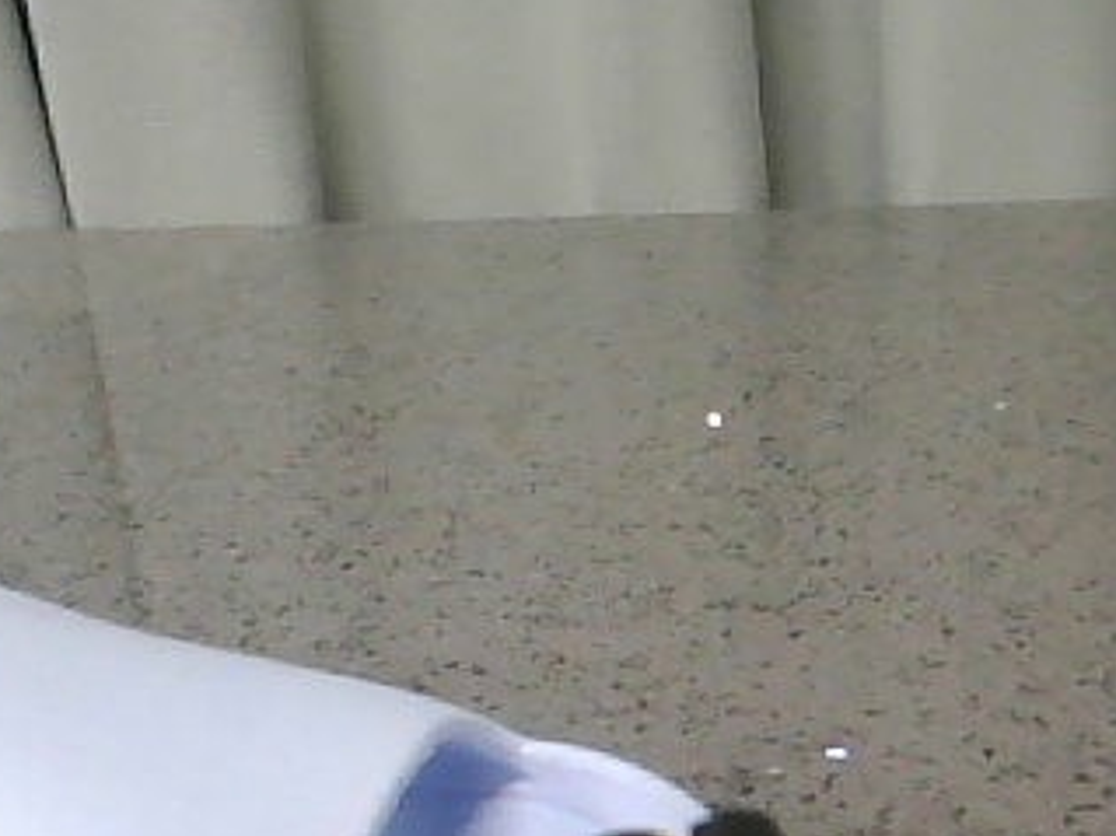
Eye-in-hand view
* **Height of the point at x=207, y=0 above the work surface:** 0.081 m.
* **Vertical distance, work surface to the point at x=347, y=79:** 0.048 m.
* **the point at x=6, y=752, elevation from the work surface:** 0.054 m.
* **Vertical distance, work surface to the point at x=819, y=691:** 0.000 m.
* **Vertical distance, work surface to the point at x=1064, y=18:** 0.062 m.
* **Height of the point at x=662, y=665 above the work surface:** 0.000 m.
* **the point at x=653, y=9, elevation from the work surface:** 0.072 m.
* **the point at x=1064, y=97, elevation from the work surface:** 0.035 m.
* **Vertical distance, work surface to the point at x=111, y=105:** 0.046 m.
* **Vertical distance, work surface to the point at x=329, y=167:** 0.017 m.
